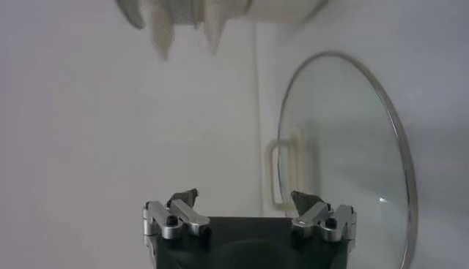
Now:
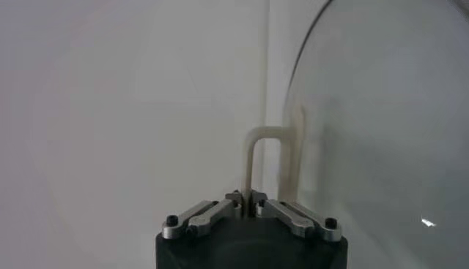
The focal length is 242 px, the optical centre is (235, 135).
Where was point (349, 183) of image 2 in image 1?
[327, 173]
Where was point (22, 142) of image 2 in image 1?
[54, 189]
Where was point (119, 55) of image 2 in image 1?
[142, 111]
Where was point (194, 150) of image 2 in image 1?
[204, 185]
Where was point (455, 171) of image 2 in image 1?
[368, 144]
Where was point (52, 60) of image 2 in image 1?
[89, 118]
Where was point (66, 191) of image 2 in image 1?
[89, 232]
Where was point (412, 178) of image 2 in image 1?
[355, 155]
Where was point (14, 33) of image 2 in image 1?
[61, 100]
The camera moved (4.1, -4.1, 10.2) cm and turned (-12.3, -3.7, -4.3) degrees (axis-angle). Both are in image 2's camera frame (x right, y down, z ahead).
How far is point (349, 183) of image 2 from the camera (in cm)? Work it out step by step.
Match in image 1: (327, 173)
Lens distortion: small
Without the rotation = (327, 173) rotated by (12.3, 3.7, 4.3) degrees = (343, 129)
Shift in y = 129 − 183 = -54 px
Pixels from centre = 129 − 135 = -6 px
Depth = (focal length × move down − pixels from centre × move ahead) / shift = (242 × (-4.1) − (-6) × 10.2) / (-54) = (-992.2 − (-61.2)) / (-54) = -931 / (-54) = 17.2 cm
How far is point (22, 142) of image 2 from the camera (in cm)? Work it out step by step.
Match in image 1: (54, 189)
Lens distortion: small
Without the rotation = (54, 189) rotated by (12.3, 3.7, 4.3) degrees = (79, 123)
Shift in x = 79 − 22 = 57 px
Pixels from centre = 79 − 235 = -156 px
Depth = (focal length × move right − pixels from centre × move ahead) / shift = (242 × 4.1 − (-156) × 10.2) / 57 = (992.2 − (-1591.2)) / 57 = 2583.4 / 57 = 45.3 cm
